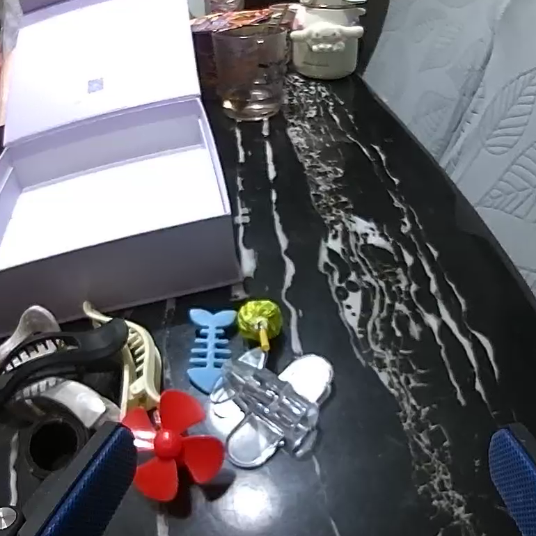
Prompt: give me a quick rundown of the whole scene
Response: An open, empty-looking box sits at the left, with a cluster of hair clips and small items in front of it, including a red propeller and a blue fishbone-shaped piece. A clear glass and a white container with a character face are at the back, and pale leaf-patterned fabric is on the right. Parts of the gripper show at the lower edges.

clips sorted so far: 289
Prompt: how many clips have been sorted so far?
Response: 289 clips

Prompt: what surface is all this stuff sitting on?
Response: Glossy black marble-look surface with white veins

